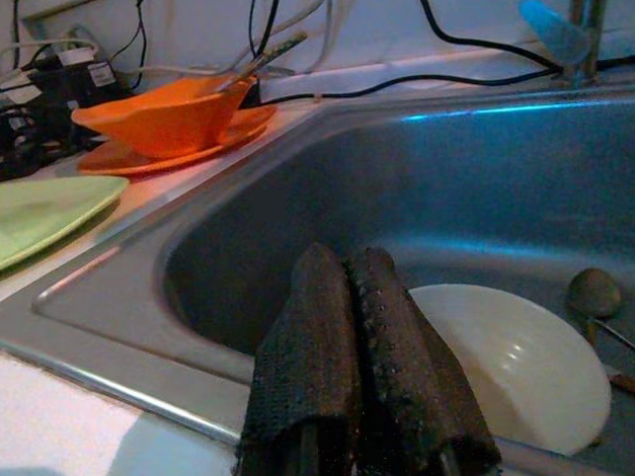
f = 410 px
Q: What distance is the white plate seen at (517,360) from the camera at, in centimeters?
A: 29.9 cm.
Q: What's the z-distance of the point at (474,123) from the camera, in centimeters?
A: 37.2 cm.
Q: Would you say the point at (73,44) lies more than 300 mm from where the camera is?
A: Yes.
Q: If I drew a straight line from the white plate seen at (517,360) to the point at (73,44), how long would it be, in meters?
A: 0.796 m.
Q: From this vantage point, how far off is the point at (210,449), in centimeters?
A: 11.7 cm.
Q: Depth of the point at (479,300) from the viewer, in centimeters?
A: 32.2 cm.
